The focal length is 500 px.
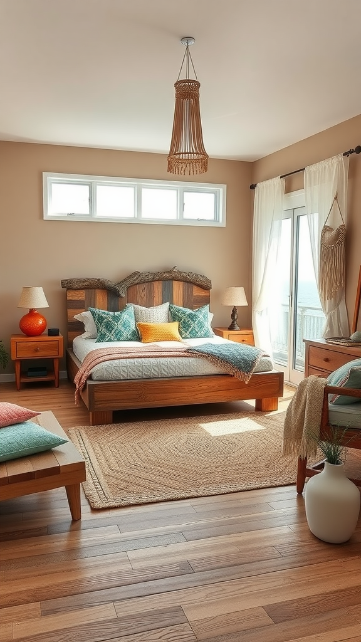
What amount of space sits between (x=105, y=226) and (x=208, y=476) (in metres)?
3.76

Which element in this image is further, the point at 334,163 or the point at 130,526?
the point at 334,163

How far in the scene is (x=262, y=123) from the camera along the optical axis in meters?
4.82

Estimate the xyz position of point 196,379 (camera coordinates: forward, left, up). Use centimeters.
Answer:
(438, -14, -51)

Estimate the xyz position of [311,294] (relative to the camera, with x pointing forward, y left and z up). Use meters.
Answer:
(5.36, -1.40, 0.28)

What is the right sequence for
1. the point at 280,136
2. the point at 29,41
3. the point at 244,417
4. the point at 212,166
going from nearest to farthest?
the point at 29,41 < the point at 244,417 < the point at 280,136 < the point at 212,166

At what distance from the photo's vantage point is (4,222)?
5625 millimetres

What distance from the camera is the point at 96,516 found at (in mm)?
2588

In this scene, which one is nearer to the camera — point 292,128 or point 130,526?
point 130,526

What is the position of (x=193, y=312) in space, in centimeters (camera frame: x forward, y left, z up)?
(582, -16, 10)

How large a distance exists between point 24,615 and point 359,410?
6.00 feet

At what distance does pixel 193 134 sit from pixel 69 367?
10.8 feet

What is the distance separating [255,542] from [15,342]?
3676 millimetres

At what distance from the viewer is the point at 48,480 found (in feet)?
7.88

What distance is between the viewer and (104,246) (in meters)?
6.02

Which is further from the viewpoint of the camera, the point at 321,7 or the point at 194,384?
the point at 194,384

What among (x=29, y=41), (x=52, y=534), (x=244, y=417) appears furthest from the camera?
(x=244, y=417)

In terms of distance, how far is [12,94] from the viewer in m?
4.10

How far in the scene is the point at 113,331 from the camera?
5.36m

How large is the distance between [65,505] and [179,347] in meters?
2.28

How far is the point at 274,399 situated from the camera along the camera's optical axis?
461cm

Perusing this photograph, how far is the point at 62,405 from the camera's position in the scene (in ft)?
15.6

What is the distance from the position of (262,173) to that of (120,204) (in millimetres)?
1803
